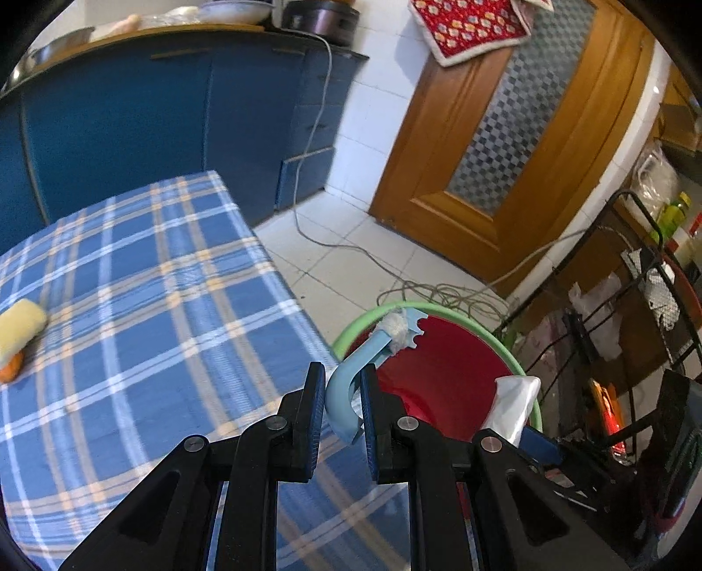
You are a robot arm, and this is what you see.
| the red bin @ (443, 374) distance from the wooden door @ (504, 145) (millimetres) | 1008 |
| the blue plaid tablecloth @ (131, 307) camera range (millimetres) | 173 |
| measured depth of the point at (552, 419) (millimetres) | 364 |
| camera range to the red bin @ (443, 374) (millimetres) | 359 |
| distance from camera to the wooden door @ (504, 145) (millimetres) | 827 |
